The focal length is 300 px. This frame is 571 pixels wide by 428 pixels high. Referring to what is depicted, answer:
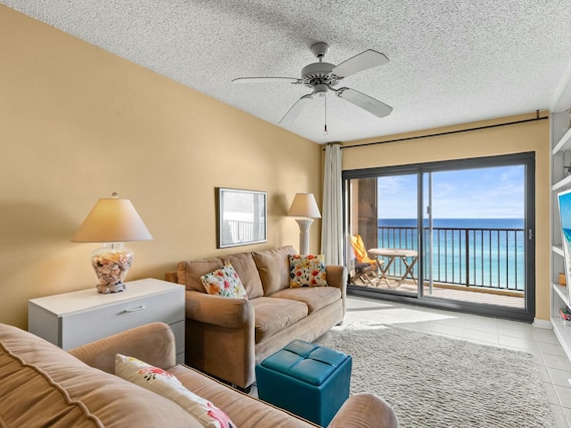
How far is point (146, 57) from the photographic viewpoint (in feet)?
7.70

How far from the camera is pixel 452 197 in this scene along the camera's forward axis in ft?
14.3

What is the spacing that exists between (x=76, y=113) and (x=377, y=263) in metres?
4.44

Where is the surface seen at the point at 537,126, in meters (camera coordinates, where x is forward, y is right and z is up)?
(3.39, 2.93, 1.02)

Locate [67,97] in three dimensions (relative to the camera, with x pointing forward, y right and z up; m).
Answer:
(2.08, -1.50, 0.81)

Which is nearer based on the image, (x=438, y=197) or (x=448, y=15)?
(x=448, y=15)

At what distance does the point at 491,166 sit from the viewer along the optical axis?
374 cm

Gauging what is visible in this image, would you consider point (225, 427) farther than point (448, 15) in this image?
No

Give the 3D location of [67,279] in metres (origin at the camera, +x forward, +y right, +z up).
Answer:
(2.08, -1.50, -0.45)

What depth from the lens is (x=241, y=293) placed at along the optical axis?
8.83 ft

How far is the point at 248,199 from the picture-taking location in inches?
139

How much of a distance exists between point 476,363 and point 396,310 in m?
1.49

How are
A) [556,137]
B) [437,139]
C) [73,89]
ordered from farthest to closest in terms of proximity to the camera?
[437,139] → [556,137] → [73,89]

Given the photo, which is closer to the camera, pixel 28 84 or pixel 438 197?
pixel 28 84

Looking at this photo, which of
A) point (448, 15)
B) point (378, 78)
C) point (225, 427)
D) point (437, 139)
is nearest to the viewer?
point (225, 427)

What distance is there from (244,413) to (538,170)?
4008 millimetres

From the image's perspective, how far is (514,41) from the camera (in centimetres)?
204

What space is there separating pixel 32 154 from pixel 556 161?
15.7ft

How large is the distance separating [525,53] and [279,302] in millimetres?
2806

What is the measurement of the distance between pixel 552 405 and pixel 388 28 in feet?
9.00

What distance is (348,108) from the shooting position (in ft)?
10.9

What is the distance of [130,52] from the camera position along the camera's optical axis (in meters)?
2.29

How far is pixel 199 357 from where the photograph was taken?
90.9 inches
